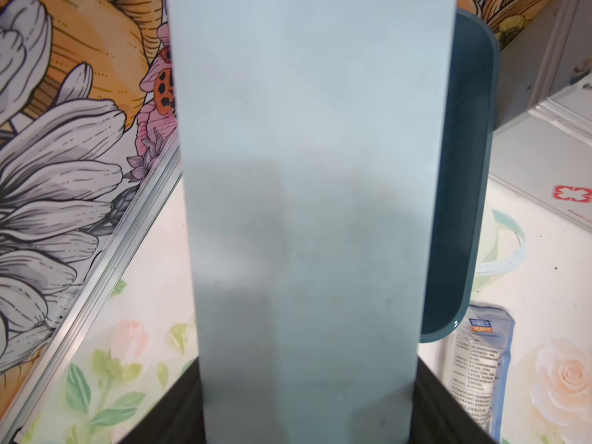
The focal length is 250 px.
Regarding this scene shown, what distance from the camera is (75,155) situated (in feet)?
0.822

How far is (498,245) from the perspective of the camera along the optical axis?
0.311 metres

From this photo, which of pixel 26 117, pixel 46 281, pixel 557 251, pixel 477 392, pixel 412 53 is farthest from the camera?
pixel 557 251

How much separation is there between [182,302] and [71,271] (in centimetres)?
14.2

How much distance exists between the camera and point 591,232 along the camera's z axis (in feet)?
1.022

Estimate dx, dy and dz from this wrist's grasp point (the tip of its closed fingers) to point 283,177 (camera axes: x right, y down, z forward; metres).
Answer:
(-0.009, -0.058, -0.039)

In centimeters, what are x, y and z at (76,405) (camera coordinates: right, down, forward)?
(-23.0, 18.1, 28.2)

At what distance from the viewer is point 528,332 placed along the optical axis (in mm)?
297

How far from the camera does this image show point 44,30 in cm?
18.6

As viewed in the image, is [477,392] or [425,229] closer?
[425,229]

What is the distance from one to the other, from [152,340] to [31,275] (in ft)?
0.430

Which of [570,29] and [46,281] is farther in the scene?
[46,281]

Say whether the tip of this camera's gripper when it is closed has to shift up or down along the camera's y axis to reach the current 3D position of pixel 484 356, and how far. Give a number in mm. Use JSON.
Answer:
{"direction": "down", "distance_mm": 86}

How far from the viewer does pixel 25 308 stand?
279 millimetres

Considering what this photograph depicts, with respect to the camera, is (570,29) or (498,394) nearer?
(570,29)

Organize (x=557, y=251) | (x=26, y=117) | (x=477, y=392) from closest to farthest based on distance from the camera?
(x=26, y=117), (x=477, y=392), (x=557, y=251)

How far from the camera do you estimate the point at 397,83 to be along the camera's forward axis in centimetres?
5.4

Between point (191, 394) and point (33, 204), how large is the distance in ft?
0.887

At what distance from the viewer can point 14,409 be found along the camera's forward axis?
0.312 m

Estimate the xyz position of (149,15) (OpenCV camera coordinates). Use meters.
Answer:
(-0.146, -0.194, 0.253)

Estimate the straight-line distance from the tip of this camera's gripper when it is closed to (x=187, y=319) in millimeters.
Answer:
242

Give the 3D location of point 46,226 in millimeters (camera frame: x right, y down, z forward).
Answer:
(-242, 4, 258)

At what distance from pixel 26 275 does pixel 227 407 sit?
31.1cm

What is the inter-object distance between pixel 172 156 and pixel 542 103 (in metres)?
0.427

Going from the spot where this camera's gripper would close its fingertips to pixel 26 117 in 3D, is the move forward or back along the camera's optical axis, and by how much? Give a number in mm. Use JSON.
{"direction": "forward", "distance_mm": 104}

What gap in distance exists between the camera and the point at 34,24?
0.179 metres

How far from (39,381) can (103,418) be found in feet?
0.392
